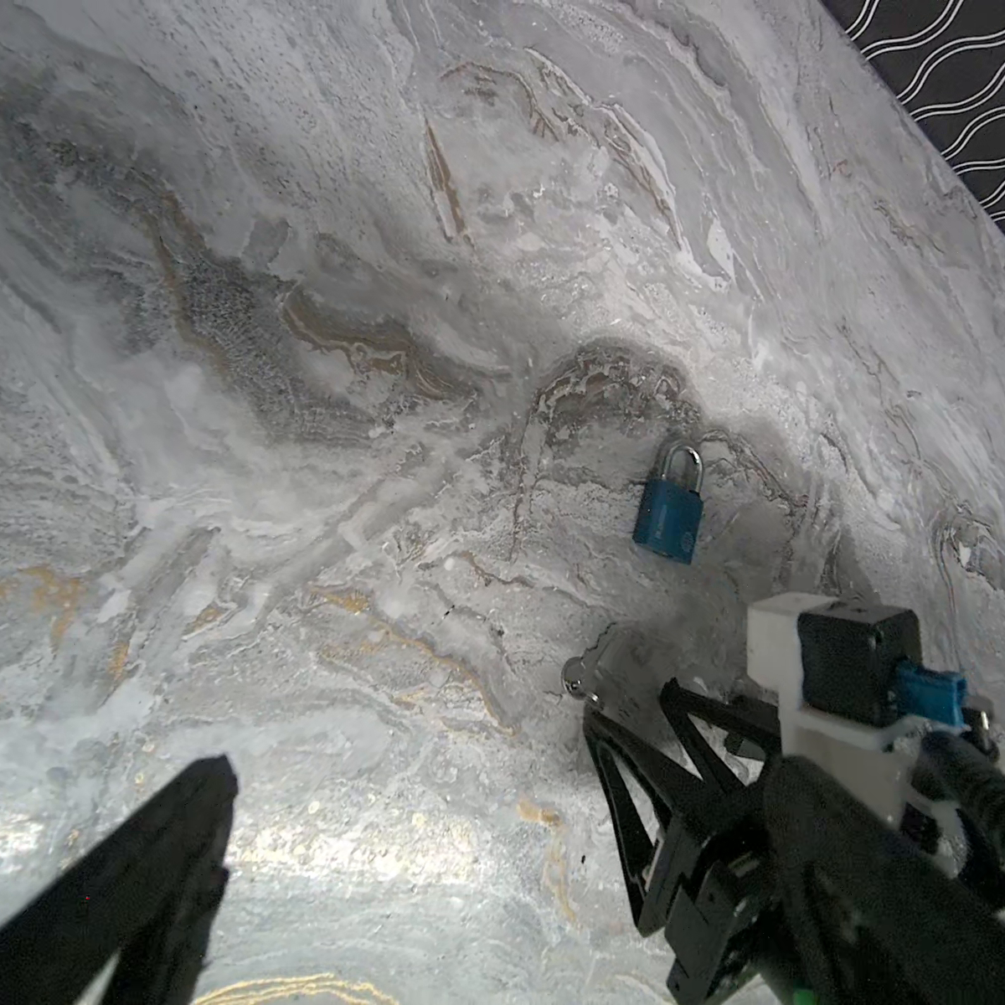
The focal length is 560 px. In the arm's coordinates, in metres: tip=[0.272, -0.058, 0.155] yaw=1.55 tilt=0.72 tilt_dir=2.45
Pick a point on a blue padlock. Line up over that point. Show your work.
Blue padlock: at (672, 504)
Spot straight below the gripper: (320, 637)
Gap right in the image ≈ 0.178 m
Gap up in the image ≈ 0.050 m
Image right, in the arm's axes = (cos(yaw), sin(yaw)) = (cos(1.55), sin(1.55)) = (0.021, 1.000)
Image up, in the arm's axes = (-sin(yaw), cos(yaw)) = (-1.000, 0.021)
Move = gap right · image right + gap up · image up = 0.178 · (0.021, 1.000) + 0.050 · (-1.000, 0.021) = (-0.046, 0.179) m
Target = tip + move = (0.272, -0.058) + (-0.046, 0.179) = (0.226, 0.121) m
Length of the move = √((-0.046)² + 0.179²) = 0.185 m
Lined up to begin with (within 0.02 m)? 0.185 ≥ 0.02, so no
